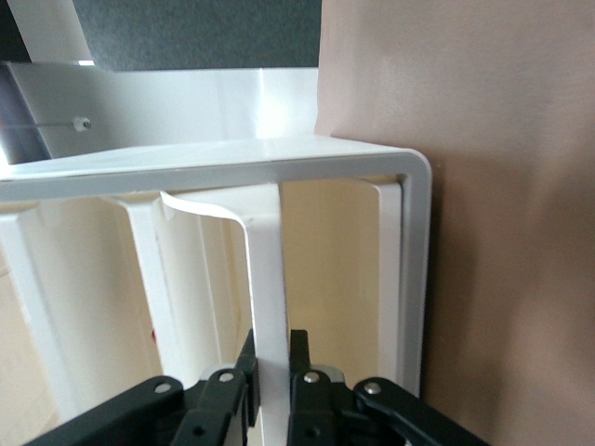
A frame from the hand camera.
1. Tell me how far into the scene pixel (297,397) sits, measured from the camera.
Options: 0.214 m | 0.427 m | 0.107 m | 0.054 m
0.107 m
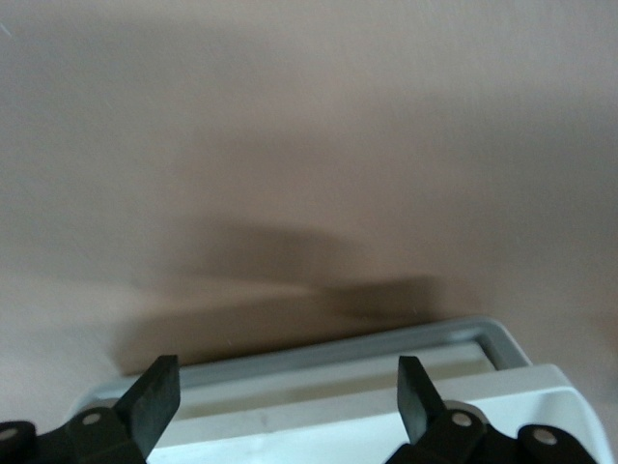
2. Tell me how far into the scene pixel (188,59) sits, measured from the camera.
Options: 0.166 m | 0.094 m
0.166 m
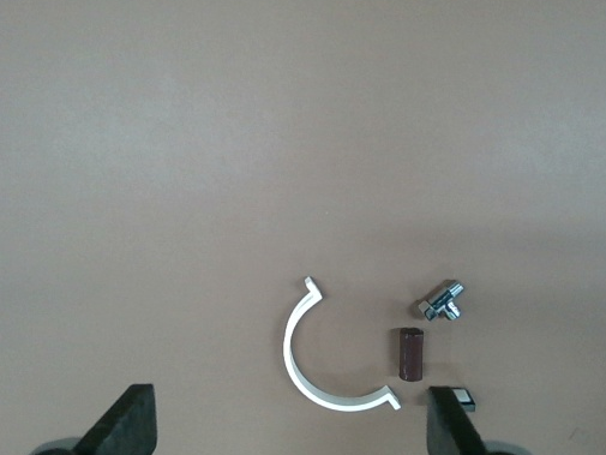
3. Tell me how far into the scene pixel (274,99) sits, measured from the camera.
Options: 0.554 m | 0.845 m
0.554 m
